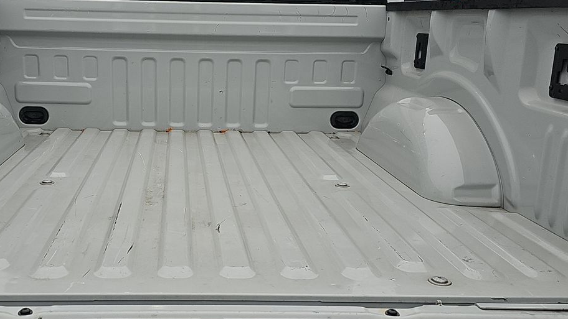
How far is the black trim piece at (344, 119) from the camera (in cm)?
282.7
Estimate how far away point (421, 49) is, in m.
2.348
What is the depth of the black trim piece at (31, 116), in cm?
279.2
